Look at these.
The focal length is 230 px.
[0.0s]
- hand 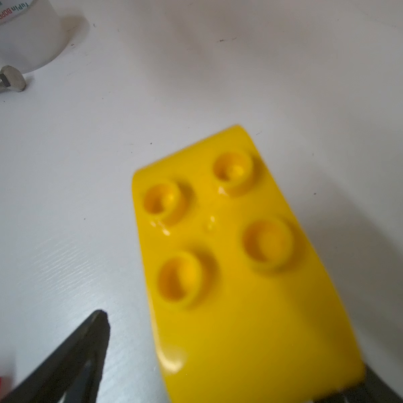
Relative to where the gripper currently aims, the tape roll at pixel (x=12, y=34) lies 20.6 centimetres left and 12.7 centimetres up.
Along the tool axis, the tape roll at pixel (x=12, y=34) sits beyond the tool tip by 22.8 centimetres.
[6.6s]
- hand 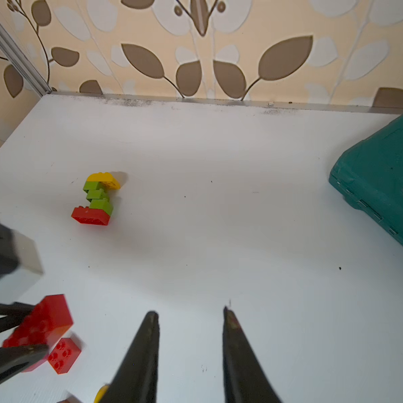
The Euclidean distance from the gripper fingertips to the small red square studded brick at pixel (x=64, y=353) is 35.1 centimetres.
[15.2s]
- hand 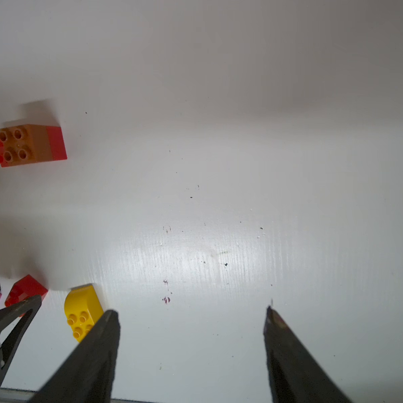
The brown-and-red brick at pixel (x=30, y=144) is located 20.3 centimetres from the end effector's fingertips.
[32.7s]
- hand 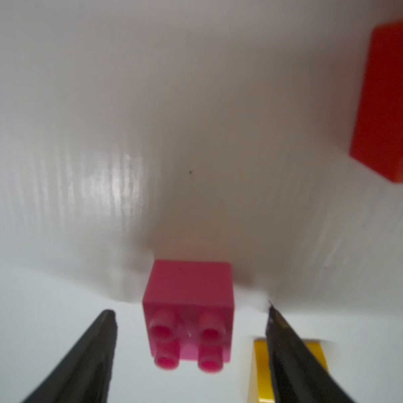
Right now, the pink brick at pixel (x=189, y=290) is 2.2 centimetres from the gripper tips.
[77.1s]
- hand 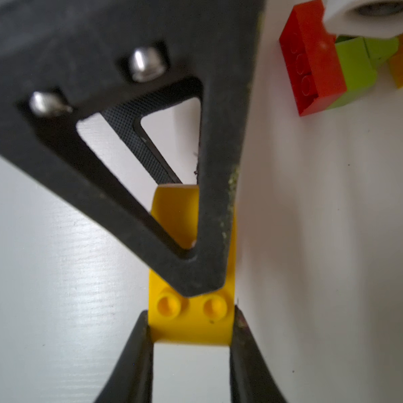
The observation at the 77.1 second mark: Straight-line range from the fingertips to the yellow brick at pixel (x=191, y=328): 1.4 centimetres.
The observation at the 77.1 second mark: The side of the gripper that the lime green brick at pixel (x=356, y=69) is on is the right.
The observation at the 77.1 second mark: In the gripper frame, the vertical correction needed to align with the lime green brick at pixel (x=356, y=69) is 9.3 centimetres up.
